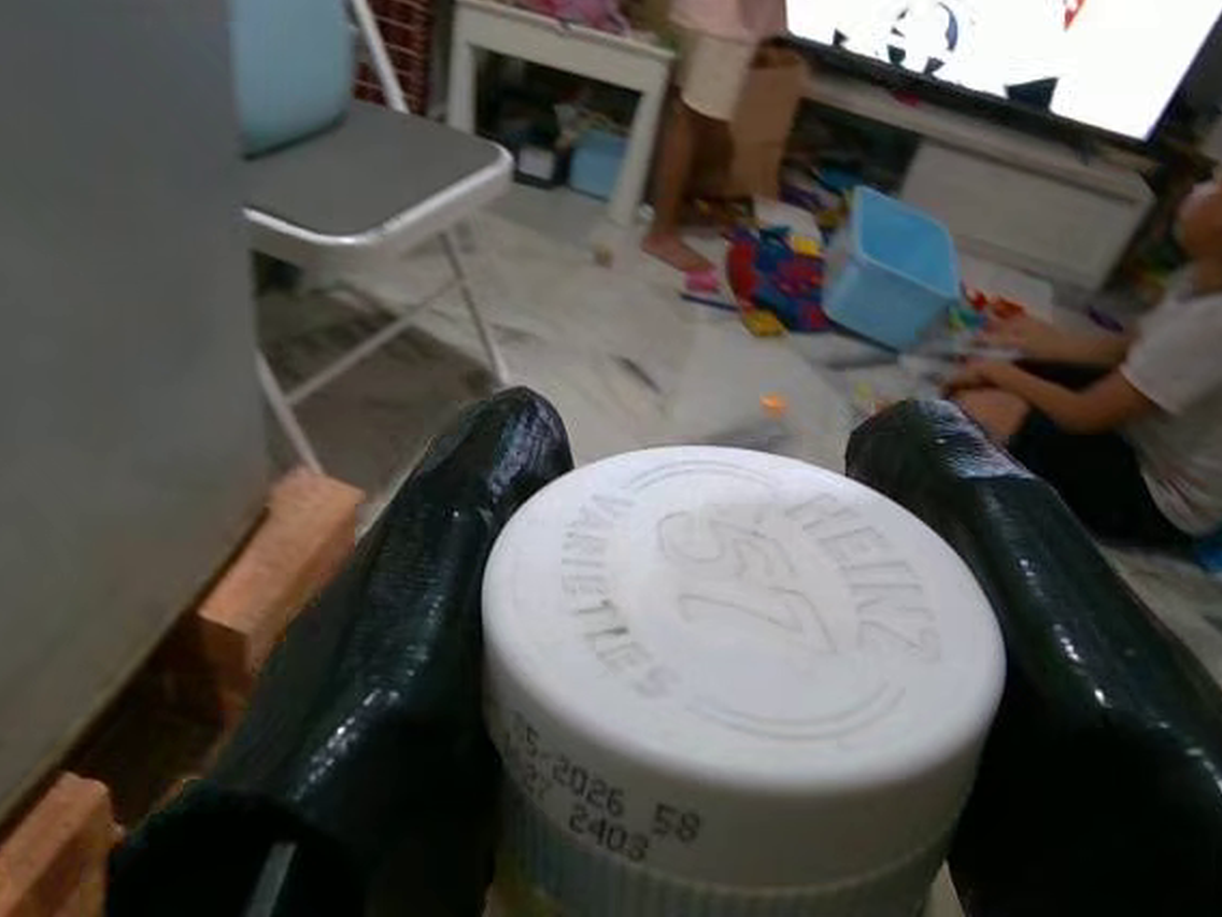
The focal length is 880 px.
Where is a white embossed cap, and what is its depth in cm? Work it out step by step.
Position in the image: (747, 659)
Edge pixels: (489, 683), (1001, 679)
Apparent size = √((1001 - 489)² + (683 - 679)²) = 512 px
Real size ≈ 3.5 cm
Distance from the camera = focal length · real size / apparent size = 880 · 3.5 / 512 = 6.0 cm
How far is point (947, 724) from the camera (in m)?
0.056
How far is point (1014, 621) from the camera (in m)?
0.062
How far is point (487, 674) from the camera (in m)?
0.060
